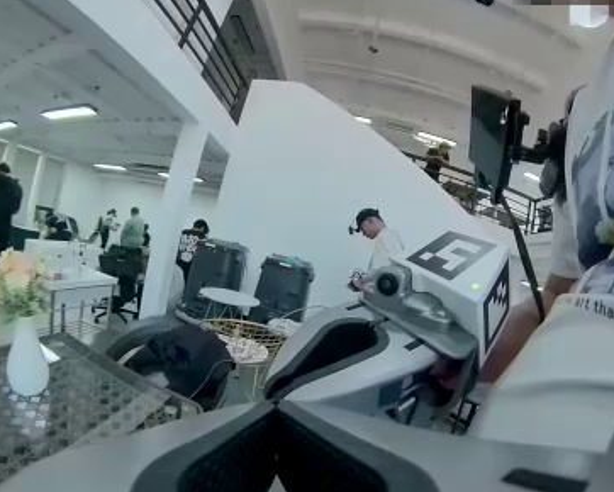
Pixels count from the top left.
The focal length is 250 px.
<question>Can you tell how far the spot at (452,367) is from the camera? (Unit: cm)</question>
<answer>Somewhere near 16 cm.</answer>
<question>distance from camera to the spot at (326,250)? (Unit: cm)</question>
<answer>Estimated at 342 cm.</answer>
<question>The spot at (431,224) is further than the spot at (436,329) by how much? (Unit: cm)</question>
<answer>Roughly 327 cm.</answer>
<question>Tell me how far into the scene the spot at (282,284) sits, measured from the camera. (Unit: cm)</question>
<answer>About 271 cm.</answer>
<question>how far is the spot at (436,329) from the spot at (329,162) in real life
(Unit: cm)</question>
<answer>I'd say 359 cm.</answer>
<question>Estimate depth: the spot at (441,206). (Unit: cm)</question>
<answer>344 cm from the camera.</answer>
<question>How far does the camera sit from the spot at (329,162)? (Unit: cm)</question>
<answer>The depth is 353 cm.</answer>
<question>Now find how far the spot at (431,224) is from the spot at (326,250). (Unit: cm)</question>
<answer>That's roughly 149 cm.</answer>
